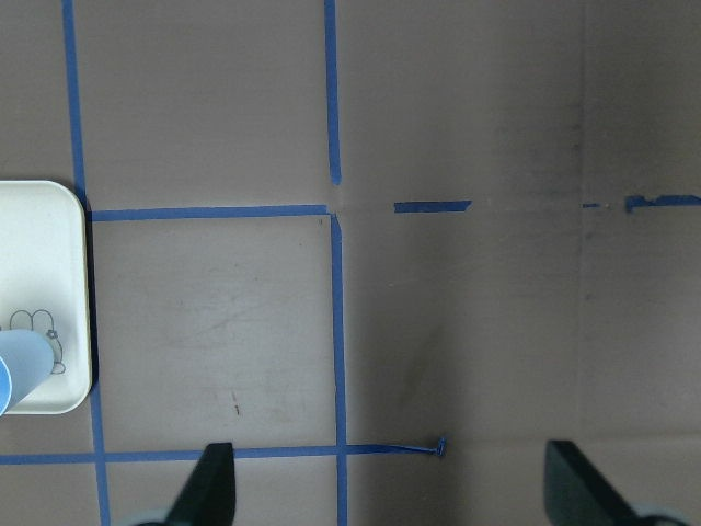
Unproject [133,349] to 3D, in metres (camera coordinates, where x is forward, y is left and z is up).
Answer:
(0.496, 0.217, -0.085)

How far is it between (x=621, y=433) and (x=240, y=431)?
38.5 centimetres

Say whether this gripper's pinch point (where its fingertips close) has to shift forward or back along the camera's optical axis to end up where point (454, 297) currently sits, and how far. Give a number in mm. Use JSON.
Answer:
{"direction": "forward", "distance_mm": 336}

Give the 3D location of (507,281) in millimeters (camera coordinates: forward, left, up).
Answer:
(495, -149, -18)

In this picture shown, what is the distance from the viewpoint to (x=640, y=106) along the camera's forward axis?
48.2 centimetres

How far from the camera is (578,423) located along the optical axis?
0.51m

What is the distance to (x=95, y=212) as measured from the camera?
0.48 metres

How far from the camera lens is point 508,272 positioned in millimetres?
495

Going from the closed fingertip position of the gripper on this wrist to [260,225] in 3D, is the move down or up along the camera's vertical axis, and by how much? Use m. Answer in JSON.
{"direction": "up", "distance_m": 0.094}

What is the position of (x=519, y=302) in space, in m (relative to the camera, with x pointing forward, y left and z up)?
(0.498, -0.162, -0.040)

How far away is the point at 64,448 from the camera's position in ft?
1.65

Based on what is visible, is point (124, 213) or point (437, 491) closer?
point (124, 213)

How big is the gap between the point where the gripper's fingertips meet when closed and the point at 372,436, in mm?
367

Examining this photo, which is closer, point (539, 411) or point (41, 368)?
point (41, 368)

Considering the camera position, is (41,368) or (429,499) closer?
(41,368)

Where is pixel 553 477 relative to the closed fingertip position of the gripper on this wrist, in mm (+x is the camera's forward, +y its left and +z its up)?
(-21, -43, -1)

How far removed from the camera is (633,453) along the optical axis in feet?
1.69

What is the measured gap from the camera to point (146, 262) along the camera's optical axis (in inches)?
19.20

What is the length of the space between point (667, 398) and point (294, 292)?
0.39 m

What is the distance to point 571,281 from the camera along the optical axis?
0.50m

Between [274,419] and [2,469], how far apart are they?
0.28m

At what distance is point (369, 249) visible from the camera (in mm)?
490

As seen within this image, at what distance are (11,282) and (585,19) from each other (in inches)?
23.53

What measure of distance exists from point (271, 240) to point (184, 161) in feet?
0.36

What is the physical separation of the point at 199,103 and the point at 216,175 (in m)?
0.07
